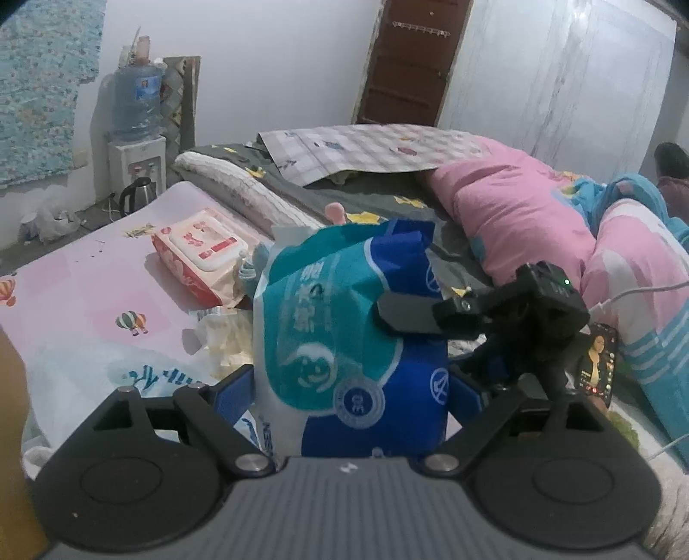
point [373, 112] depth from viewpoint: 248 cm
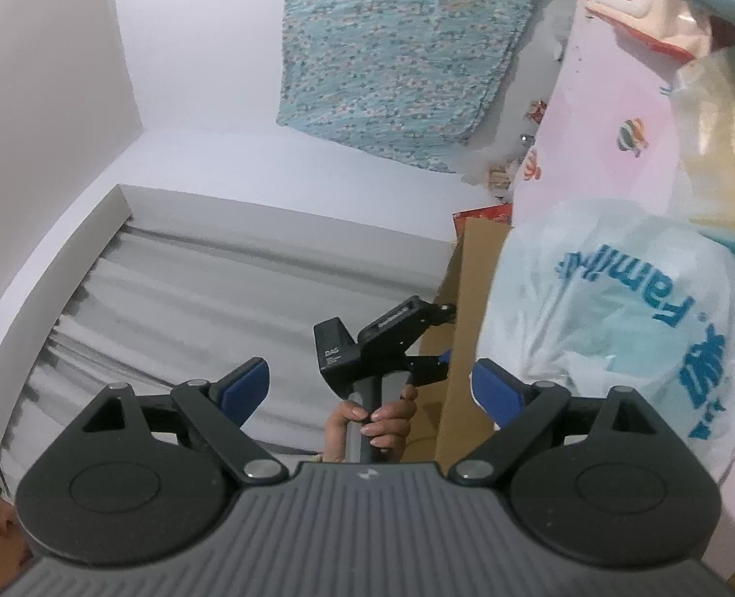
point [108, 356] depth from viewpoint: 155 cm
